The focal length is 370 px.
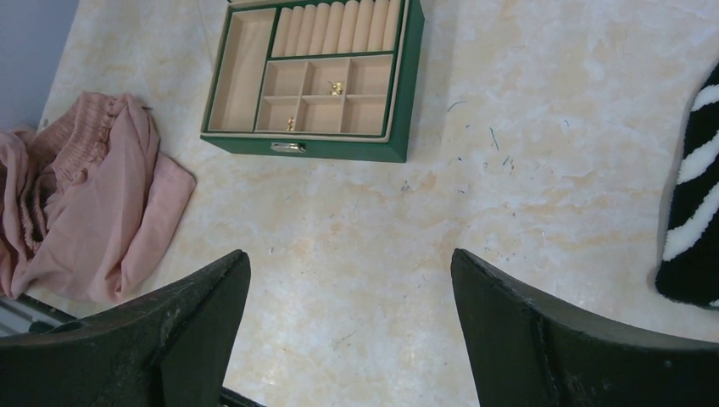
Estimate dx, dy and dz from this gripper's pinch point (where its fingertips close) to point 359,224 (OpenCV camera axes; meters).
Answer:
(0.003, -0.001, 0.249)

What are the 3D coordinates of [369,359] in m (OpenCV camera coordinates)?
(0.010, 0.155, 0.370)

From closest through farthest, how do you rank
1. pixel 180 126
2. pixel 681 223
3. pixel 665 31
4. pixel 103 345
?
pixel 103 345, pixel 681 223, pixel 665 31, pixel 180 126

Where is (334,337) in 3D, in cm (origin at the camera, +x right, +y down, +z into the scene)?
(-2.7, 13.9, 38.6)

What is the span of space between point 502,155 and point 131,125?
47.3cm

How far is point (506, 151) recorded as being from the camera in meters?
0.359

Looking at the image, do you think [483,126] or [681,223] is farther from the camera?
[483,126]

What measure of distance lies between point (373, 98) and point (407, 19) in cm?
8.4

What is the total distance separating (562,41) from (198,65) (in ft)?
1.505

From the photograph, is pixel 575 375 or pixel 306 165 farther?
pixel 306 165

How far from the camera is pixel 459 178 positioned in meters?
0.370

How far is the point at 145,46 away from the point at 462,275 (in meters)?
0.628

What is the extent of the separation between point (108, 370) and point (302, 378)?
0.362m

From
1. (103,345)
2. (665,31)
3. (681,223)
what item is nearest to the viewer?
(103,345)

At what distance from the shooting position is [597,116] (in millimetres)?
338

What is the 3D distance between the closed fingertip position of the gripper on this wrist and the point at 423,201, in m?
0.241

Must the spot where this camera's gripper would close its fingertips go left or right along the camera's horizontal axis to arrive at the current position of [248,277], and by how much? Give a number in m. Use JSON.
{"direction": "left", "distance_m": 0.041}

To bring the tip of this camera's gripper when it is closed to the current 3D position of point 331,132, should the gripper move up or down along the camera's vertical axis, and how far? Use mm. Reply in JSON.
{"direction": "up", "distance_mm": 92}

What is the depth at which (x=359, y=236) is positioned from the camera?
0.395 meters

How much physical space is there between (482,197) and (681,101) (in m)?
0.186

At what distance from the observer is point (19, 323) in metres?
0.547

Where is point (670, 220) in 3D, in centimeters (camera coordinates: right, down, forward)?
(25.2, 1.2, 29.4)

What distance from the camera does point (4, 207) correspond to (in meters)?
0.508

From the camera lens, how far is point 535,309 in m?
0.087

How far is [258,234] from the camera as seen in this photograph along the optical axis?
43.8cm

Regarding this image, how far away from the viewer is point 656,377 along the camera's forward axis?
0.161 feet

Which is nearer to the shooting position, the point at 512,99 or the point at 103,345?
the point at 103,345
